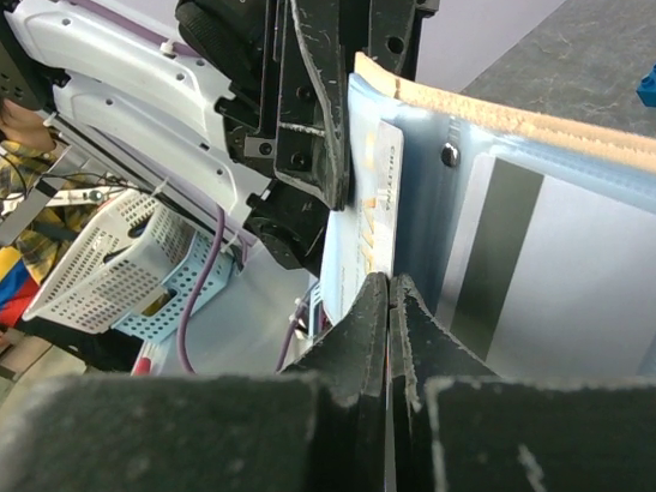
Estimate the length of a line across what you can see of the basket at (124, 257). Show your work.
True size ≈ 25.8 cm
Edge pixels: (73, 327), (165, 206)
Size in pixels = √((165 - 73)² + (327 - 206)²) = 152 px
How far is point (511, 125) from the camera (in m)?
0.130
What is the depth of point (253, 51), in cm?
30.1
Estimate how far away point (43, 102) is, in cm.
43.8
